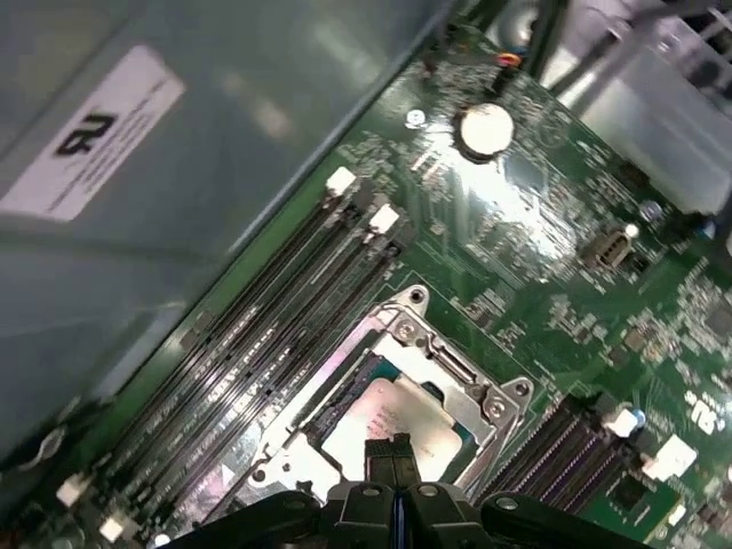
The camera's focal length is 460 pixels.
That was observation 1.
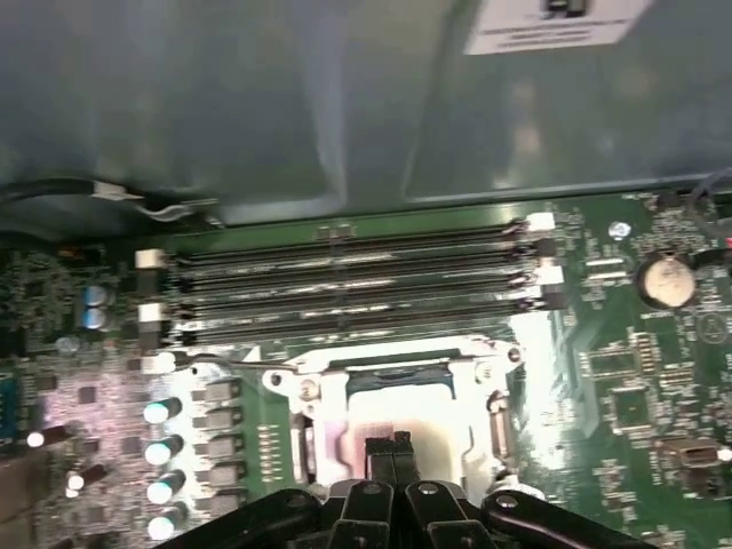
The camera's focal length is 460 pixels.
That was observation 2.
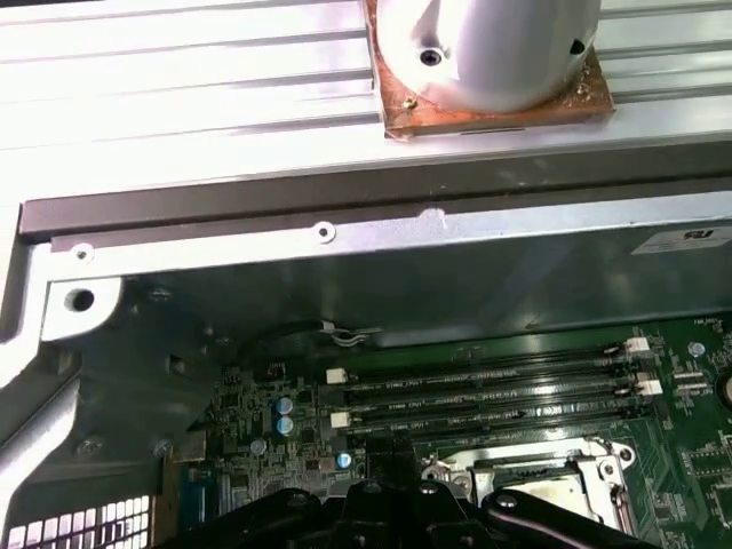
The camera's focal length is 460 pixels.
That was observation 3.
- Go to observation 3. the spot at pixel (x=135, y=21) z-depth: 34.5 centimetres
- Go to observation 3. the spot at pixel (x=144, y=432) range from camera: 14.2 centimetres
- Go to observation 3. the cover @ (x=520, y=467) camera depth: 21.2 centimetres
